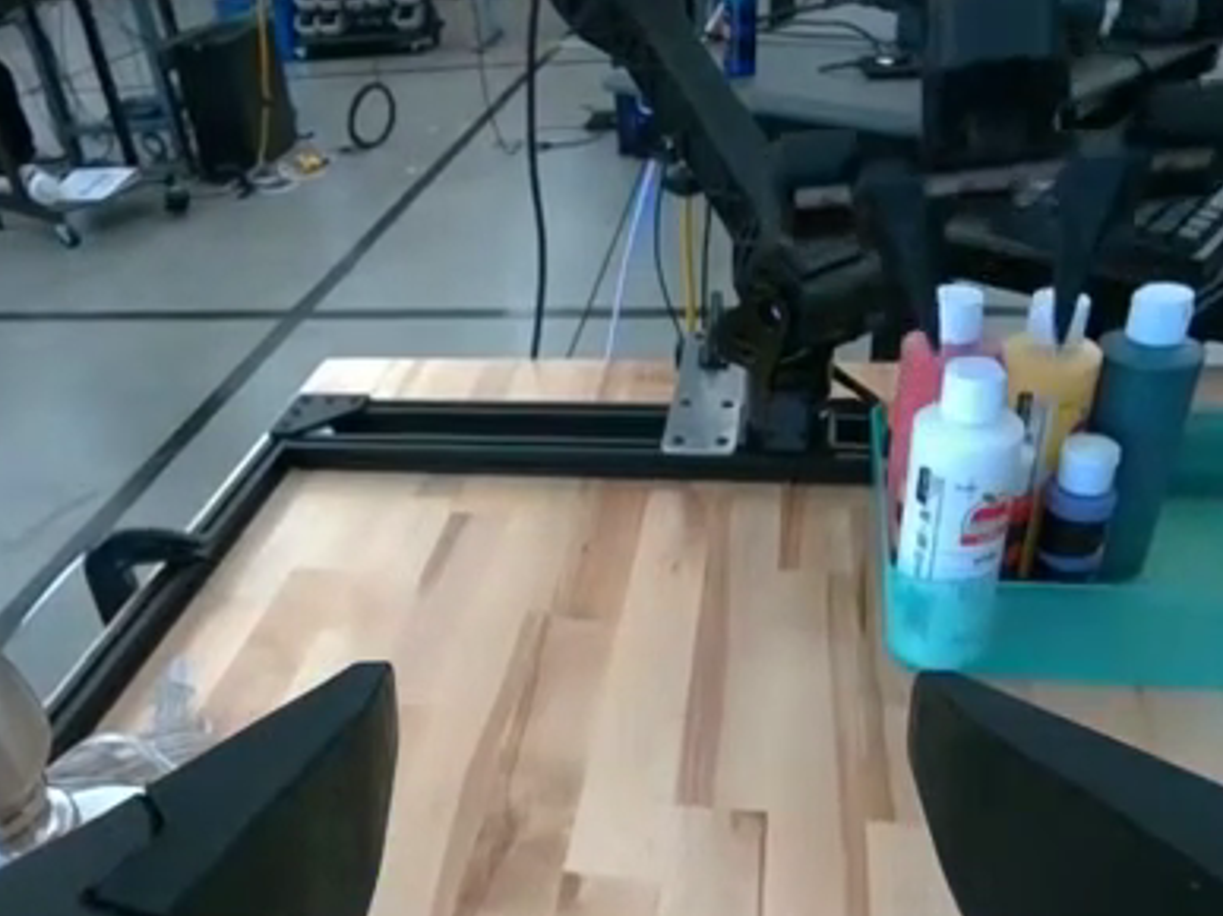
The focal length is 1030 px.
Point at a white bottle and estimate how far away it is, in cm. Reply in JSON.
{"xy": [965, 478], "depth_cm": 46.6}
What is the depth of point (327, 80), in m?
5.400
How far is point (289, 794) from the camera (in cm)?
7.7
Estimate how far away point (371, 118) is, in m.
4.916
